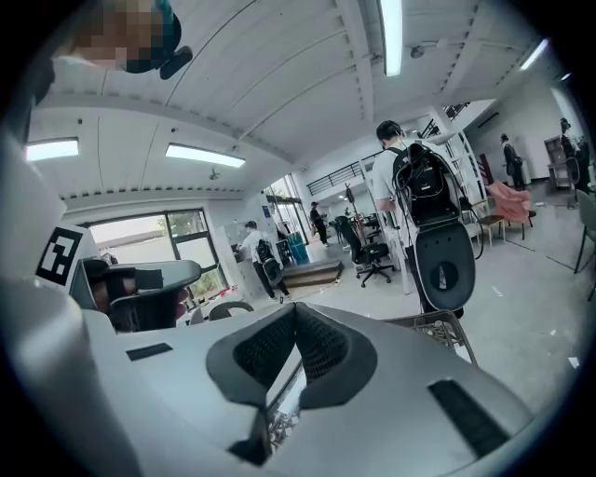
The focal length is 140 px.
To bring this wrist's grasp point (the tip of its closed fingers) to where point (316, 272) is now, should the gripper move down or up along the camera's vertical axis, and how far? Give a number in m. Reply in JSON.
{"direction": "down", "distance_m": 0.753}

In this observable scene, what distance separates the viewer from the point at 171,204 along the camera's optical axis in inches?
94.72

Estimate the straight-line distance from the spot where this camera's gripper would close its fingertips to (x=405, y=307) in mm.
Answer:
1781

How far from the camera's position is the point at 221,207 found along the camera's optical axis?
3.425 metres

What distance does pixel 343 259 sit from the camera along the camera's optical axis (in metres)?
3.172

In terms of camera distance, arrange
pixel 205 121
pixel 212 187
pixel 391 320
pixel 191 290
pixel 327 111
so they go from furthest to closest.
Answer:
pixel 212 187 → pixel 191 290 → pixel 327 111 → pixel 205 121 → pixel 391 320

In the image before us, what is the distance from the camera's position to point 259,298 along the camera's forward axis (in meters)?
2.901

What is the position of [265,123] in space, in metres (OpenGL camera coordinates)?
(-0.511, 1.755, -1.815)

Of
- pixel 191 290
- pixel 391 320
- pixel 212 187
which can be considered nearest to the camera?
pixel 391 320

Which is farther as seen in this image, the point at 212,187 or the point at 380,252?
the point at 212,187

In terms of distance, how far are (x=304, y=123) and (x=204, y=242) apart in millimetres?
3368

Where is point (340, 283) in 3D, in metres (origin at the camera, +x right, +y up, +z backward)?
(0.749, -0.856, -2.409)

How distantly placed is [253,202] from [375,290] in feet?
13.846

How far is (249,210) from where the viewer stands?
425.8 centimetres

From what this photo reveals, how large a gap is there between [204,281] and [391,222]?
3832mm

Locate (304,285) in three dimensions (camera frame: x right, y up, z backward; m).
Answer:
(0.131, -1.046, -2.886)

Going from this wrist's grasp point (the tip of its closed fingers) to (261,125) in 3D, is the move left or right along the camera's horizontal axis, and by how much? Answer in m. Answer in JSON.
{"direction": "left", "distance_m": 0.578}

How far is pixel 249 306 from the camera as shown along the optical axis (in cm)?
157.0

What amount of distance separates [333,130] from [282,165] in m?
1.419

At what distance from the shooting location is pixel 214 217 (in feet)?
10.513

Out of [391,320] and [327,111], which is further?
[327,111]

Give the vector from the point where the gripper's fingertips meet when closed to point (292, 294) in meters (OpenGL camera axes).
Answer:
(-0.110, -1.108, -2.556)

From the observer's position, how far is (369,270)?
2253 millimetres

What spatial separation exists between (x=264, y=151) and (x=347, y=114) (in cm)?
171.2

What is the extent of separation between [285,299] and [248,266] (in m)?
1.186

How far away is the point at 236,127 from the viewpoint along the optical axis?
5.421 feet

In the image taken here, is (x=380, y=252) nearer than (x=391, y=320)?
No
